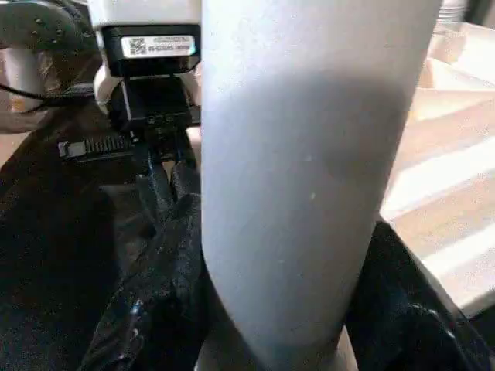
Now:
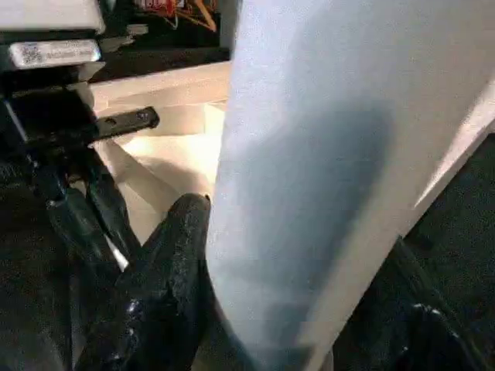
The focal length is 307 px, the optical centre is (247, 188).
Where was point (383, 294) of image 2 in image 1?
on the gripper
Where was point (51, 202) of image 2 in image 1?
[140, 176]
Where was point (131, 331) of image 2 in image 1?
on the gripper
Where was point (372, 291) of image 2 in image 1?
on the gripper
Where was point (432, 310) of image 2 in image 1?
on the gripper
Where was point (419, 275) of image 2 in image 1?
on the gripper
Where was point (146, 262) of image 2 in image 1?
on the gripper
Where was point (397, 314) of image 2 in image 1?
on the gripper
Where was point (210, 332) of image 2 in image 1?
on the gripper
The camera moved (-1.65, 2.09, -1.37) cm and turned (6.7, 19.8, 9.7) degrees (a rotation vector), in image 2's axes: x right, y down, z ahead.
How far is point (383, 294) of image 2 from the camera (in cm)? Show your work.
Match in image 1: it moves with the camera, so can't triangulate
Depth ≈ 6.7 cm
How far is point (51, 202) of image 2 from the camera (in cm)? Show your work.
Match in image 1: (140, 176)
Lens distortion: small
Corrected for the turn = (140, 176) rotated by (-6.7, -19.8, -9.7) degrees = (0, 246)
Shift in x = 0 − 51 = -51 px
Pixels from centre = 0 − 247 = -247 px
Depth = (focal length × move right − pixels from centre × move ahead) / shift = (307 × (-1.65) − (-247) × (-1.37)) / (-51) = (-506.55 − 338.39) / (-51) = -844.94 / (-51) = 16.6 cm
